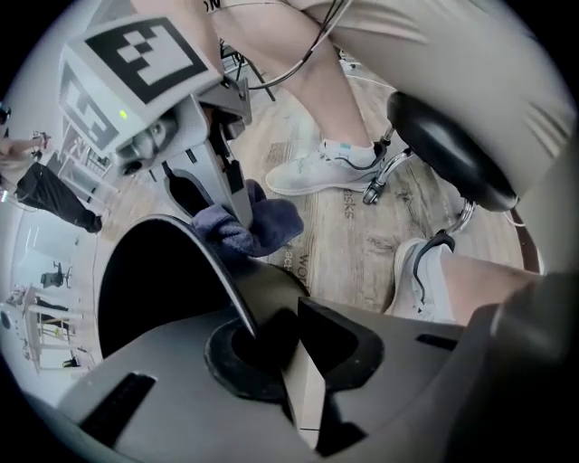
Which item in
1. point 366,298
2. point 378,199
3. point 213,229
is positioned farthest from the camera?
point 378,199

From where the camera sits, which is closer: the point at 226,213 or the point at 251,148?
the point at 226,213

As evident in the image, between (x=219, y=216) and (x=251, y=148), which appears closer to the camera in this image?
(x=219, y=216)

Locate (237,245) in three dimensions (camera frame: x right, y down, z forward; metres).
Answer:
(-0.045, 0.012, 0.110)

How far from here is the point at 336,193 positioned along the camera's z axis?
1.143 feet

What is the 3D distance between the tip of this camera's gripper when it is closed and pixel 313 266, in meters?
0.19

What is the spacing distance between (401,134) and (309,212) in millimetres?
258

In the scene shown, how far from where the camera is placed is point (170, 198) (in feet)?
0.37

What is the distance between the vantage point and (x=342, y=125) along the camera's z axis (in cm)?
21.5

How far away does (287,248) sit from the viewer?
1.044 ft

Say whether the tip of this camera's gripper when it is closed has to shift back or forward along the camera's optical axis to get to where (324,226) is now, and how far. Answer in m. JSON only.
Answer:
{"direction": "forward", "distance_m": 0.212}

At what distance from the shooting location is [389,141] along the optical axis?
329 millimetres

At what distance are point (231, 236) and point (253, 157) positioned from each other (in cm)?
45.2

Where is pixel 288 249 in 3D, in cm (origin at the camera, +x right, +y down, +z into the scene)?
(-0.6, 4.2, 31.7)

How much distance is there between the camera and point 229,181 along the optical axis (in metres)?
0.10

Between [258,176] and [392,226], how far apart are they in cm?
41.1

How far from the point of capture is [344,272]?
0.28 metres

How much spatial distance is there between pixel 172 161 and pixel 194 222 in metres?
0.05

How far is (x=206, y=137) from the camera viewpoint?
0.06m

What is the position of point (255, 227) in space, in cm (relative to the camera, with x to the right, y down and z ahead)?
(-4.0, -0.4, 15.4)

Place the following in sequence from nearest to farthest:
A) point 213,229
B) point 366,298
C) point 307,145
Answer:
point 213,229 → point 366,298 → point 307,145

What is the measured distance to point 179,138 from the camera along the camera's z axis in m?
0.06

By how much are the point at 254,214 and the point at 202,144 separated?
96mm

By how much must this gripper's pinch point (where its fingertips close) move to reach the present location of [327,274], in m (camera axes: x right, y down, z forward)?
(0.071, 0.041, 0.173)

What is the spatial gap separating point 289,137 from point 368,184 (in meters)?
0.37

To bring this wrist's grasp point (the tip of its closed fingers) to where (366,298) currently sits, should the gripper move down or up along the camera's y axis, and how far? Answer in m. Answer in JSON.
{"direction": "down", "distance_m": 0.090}
